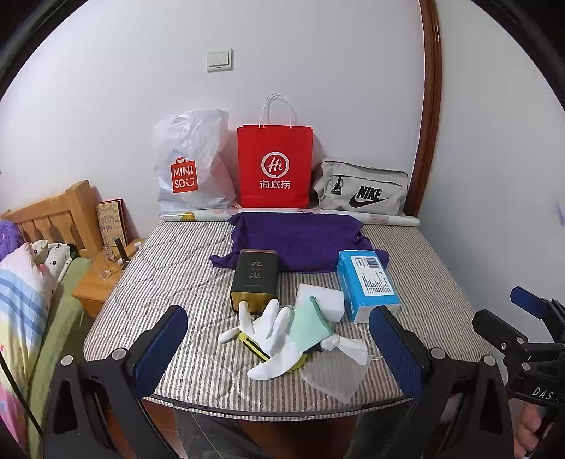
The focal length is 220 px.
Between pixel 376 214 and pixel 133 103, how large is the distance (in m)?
0.985

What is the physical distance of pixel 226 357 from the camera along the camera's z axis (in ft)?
1.026

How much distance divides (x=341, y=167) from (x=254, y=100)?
1.226 feet

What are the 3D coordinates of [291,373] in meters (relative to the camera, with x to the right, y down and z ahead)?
(0.020, 0.201, 0.298)

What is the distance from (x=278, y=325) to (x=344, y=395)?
15.6cm

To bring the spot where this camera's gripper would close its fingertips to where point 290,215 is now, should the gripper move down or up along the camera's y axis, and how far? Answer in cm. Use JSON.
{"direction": "up", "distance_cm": 12.2}

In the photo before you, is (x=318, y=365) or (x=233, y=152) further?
(x=233, y=152)

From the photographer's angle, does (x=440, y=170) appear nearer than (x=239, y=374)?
No

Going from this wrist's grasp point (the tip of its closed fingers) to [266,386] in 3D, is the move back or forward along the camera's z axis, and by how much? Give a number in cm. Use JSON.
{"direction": "forward", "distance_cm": 14.7}

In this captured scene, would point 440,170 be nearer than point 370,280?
No

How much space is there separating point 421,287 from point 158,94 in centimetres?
102.8

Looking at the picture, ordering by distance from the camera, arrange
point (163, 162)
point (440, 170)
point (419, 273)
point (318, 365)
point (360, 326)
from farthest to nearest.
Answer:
point (440, 170) > point (163, 162) > point (419, 273) > point (360, 326) > point (318, 365)

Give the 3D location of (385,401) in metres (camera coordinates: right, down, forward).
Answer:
(0.175, 0.260, 0.258)

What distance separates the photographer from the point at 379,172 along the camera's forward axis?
66.4cm

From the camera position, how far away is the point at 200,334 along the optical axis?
344 millimetres

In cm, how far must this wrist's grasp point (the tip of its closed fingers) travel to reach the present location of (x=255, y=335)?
21.9

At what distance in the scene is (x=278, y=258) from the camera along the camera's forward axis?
0.461 m

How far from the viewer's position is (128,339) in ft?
1.009

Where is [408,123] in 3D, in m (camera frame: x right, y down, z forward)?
(0.520, -0.492, 0.657)

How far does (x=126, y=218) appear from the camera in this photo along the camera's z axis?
2.671ft

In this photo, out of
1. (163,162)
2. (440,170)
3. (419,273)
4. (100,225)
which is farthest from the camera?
(100,225)

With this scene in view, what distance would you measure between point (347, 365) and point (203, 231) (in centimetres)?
51.2

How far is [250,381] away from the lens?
283mm

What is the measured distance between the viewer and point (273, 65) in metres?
0.540

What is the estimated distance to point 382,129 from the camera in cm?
67.8

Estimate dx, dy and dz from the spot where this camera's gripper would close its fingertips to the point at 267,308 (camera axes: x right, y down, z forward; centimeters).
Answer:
(-1.8, 6.8, 20.9)

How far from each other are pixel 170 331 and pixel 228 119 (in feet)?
2.211
